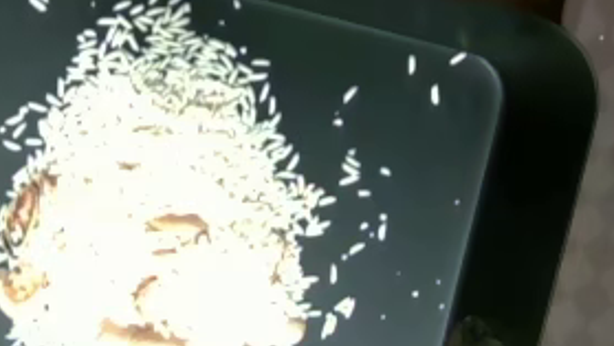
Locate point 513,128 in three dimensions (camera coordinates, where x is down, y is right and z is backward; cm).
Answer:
(-1.6, 7.1, -26.0)

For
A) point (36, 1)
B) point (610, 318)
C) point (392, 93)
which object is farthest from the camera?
point (610, 318)

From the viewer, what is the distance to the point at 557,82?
0.238 m

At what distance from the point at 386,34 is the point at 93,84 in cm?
10.2

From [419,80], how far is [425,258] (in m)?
0.063

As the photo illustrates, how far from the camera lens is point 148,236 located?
0.783 feet

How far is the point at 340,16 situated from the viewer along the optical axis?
9.63 inches

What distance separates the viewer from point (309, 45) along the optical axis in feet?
0.806

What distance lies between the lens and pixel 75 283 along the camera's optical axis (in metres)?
0.236

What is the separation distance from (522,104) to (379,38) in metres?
0.054

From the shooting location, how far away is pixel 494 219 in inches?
10.32

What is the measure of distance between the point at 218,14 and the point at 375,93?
6.1 centimetres

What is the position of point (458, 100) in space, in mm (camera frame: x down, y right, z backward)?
(-26, 52, -260)

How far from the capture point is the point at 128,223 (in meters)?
0.237

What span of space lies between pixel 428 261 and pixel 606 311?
0.232 feet

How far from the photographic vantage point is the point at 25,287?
233 mm

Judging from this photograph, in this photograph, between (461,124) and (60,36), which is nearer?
(60,36)

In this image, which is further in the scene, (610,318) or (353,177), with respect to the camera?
(610,318)

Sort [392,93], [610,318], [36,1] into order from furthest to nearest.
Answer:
[610,318] > [392,93] > [36,1]

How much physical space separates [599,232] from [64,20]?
0.671ft

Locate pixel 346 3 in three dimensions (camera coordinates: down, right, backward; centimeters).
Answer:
(-5.6, 1.3, -23.6)

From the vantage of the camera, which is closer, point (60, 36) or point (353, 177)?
point (60, 36)

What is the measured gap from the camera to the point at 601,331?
283 mm
